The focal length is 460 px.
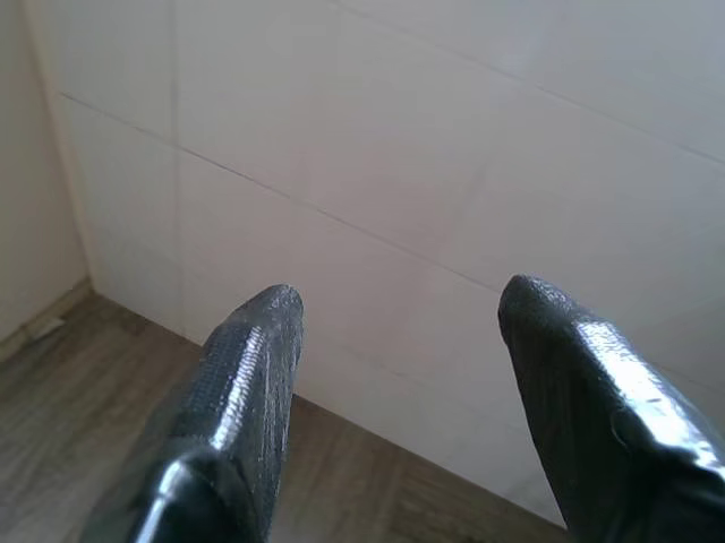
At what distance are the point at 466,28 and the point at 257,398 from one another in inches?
16.74

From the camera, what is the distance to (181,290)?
0.824 metres

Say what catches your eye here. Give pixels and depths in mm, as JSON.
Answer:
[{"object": "grey wood floor", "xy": [68, 372], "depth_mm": 848}]

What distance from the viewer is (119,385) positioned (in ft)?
2.789

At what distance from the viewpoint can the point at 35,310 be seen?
84.0 cm

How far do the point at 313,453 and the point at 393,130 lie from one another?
0.620 m

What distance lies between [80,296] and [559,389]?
102.6cm

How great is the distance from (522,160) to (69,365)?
865 millimetres

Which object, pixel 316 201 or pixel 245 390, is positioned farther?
pixel 316 201

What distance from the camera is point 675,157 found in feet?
1.373

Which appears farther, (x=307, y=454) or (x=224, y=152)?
(x=307, y=454)

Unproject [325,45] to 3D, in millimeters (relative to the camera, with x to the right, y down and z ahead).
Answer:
(-38, -218, 452)

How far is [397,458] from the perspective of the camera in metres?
0.873

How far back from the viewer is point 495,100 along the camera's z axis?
1.425ft

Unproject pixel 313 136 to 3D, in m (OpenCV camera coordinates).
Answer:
(-0.058, -0.147, 0.522)

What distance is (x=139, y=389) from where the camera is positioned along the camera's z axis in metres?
0.852

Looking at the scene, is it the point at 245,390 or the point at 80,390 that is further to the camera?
the point at 80,390

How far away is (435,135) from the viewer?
1.550 ft
